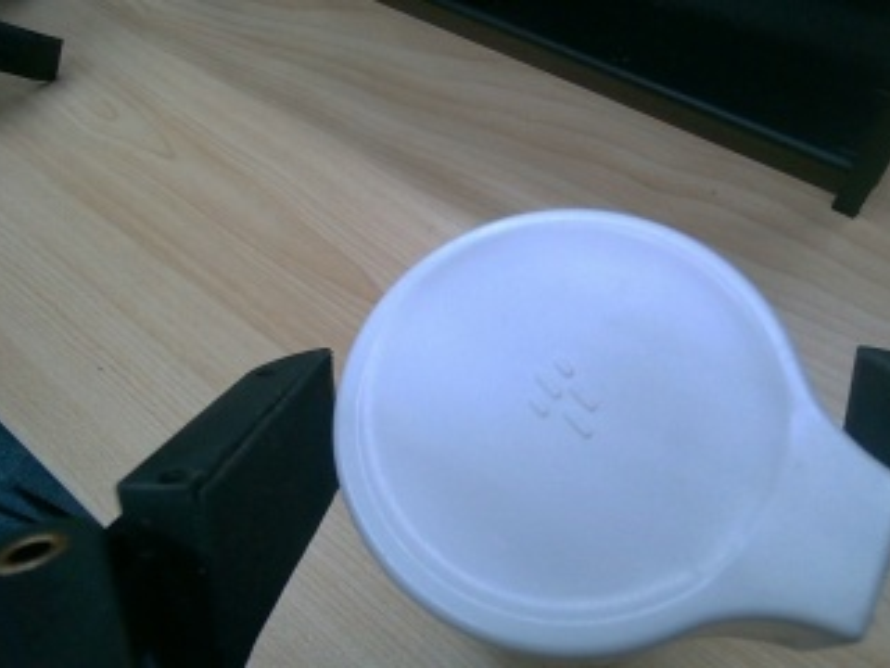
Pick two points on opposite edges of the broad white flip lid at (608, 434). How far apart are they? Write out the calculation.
True span ≈ 6.2 cm
Edge pixels: (337, 434), (841, 434)
Apparent span = 841 − 337 = 504 px
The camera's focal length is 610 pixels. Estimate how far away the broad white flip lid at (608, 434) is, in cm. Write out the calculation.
Distance = focal length × true span / apparent span = 610 × 6.2 / 504 = 7.5 cm
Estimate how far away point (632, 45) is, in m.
0.281
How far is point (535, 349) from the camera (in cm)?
7.9
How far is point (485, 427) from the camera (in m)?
0.075
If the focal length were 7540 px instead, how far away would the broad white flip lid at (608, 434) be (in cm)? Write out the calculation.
Distance = focal length × true span / apparent span = 7540 × 6.2 / 504 = 92.8 cm
